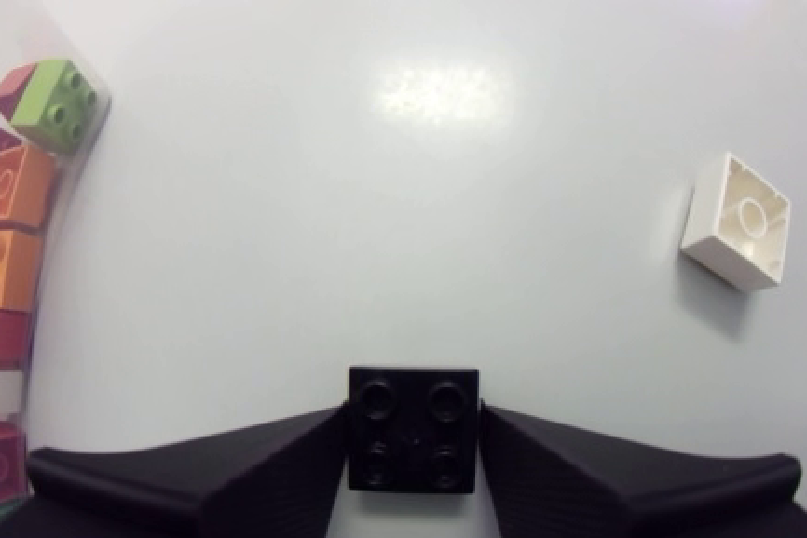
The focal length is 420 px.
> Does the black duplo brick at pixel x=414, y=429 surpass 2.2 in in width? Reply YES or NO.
NO
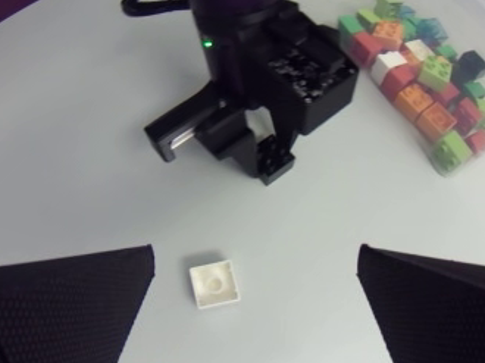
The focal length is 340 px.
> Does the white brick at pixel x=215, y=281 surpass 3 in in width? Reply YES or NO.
NO
